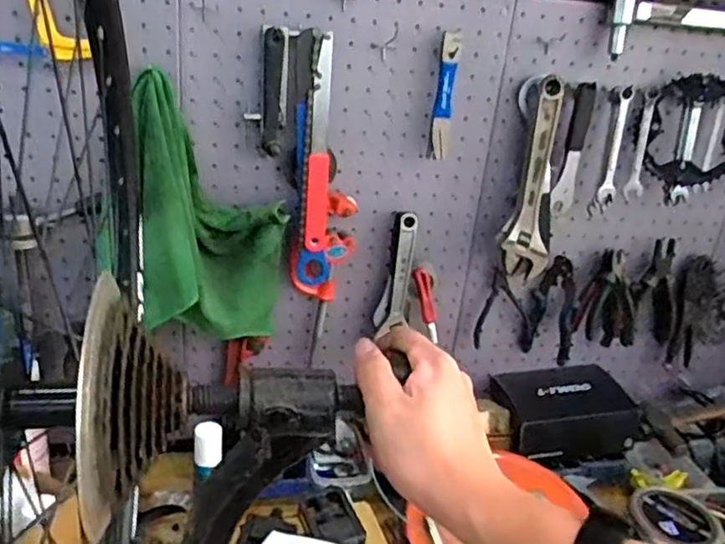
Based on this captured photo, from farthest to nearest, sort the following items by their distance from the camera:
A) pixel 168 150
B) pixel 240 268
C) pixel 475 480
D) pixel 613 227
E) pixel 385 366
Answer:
pixel 613 227, pixel 240 268, pixel 168 150, pixel 385 366, pixel 475 480

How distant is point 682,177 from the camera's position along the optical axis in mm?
1022

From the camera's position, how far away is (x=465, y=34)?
906mm

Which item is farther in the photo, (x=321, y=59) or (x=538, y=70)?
(x=538, y=70)

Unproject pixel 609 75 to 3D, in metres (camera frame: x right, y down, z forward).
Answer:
(0.362, -0.287, 0.958)

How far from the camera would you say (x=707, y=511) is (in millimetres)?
977

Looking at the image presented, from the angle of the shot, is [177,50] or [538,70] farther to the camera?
[538,70]

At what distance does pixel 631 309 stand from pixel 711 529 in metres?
0.355

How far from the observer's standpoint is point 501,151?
3.293ft

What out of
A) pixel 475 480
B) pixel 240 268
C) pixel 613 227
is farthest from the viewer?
pixel 613 227

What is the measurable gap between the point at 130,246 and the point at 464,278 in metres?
0.597

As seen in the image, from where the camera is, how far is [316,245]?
0.936 metres

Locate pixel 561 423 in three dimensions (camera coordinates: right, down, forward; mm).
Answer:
(350, 267, 1154)

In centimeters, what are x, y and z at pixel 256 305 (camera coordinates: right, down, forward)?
(-15.5, 5.0, 96.1)

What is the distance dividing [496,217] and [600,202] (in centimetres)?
15.8

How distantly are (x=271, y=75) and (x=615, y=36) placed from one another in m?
0.484

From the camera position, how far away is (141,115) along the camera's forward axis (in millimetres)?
844

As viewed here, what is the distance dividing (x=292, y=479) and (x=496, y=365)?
403 millimetres

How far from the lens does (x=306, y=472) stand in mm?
1026

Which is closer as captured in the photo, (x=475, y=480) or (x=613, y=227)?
(x=475, y=480)

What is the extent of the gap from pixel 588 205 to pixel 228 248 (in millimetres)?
558

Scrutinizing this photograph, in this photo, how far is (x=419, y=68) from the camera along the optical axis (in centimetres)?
92.0

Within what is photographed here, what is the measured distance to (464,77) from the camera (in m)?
0.935
